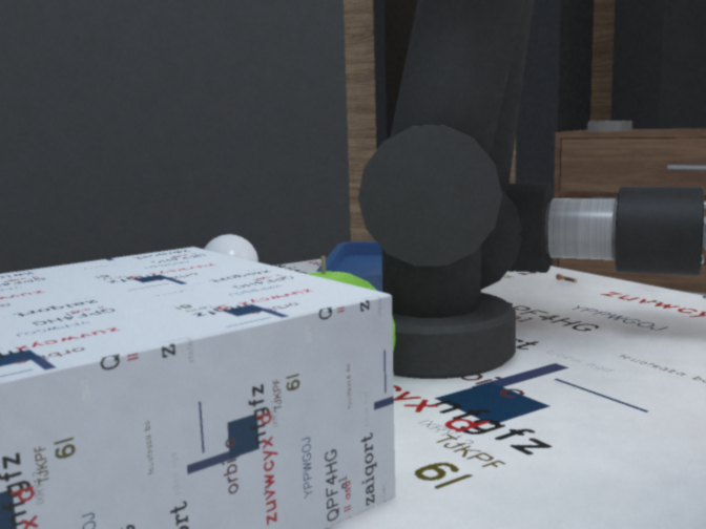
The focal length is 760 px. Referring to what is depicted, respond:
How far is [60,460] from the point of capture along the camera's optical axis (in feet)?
0.783

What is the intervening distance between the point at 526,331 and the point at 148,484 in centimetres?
38.6

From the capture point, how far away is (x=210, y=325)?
0.909ft

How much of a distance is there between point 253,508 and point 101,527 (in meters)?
0.059

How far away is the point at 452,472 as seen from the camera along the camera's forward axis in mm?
358

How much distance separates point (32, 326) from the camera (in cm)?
28.3

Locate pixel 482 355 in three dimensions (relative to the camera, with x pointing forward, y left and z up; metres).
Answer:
(0.486, -0.083, -0.058)

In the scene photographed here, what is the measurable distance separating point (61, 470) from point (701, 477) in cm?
27.4

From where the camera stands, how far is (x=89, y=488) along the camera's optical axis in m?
0.246

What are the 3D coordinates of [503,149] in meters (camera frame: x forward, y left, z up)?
(0.538, -0.108, 0.082)

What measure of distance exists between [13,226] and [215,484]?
761 mm

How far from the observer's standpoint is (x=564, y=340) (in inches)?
21.98

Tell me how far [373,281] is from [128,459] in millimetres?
482

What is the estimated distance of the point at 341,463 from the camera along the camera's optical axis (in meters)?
0.313

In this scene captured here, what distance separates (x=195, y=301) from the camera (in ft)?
1.033

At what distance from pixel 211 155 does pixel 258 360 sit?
0.813 m

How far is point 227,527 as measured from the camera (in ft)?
0.923

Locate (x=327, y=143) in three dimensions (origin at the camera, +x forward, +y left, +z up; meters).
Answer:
(1.151, 0.039, 0.184)
